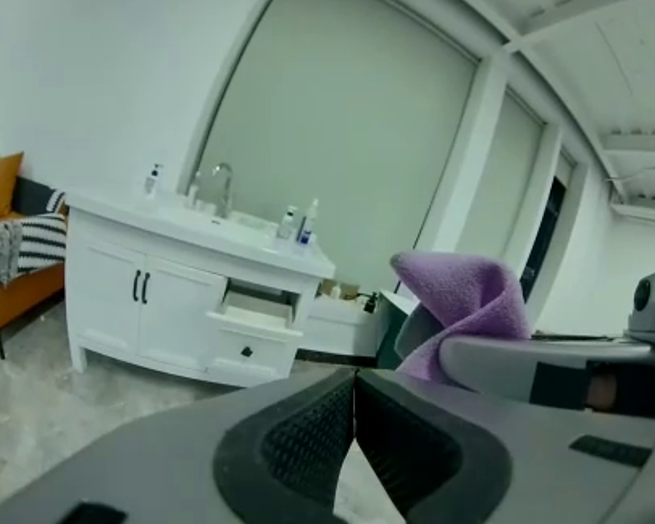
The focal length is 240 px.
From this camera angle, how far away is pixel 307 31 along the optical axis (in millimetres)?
1132

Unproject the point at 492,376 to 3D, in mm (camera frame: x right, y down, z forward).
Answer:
(74, 53, 91)

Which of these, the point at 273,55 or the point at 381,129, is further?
the point at 381,129

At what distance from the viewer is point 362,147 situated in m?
1.442

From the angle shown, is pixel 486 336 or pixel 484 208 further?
pixel 484 208

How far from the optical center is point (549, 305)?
86.04 inches

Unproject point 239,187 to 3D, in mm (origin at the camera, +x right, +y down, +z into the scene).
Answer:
(-513, -424, 1345)

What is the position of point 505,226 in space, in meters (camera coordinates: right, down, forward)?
(1.663, -0.324, 1.921)

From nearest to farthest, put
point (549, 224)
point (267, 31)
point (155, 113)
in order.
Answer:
point (155, 113), point (267, 31), point (549, 224)

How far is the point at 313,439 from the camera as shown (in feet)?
0.235

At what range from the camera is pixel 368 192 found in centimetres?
154.7

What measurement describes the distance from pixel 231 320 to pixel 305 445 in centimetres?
67.5

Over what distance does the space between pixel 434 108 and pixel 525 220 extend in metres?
1.371

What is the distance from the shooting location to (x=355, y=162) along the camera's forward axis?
146.3 centimetres

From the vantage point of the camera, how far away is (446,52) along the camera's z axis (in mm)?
1333

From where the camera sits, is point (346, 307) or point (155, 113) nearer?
point (155, 113)

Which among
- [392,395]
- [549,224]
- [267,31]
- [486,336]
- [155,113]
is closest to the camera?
[392,395]

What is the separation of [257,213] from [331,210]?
45.7 centimetres

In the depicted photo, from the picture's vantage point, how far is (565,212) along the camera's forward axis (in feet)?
6.804

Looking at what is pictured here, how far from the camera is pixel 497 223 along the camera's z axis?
1.882 metres

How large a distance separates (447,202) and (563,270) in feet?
6.769

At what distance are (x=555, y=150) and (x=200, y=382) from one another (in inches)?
129.18

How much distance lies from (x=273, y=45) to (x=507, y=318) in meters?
1.699
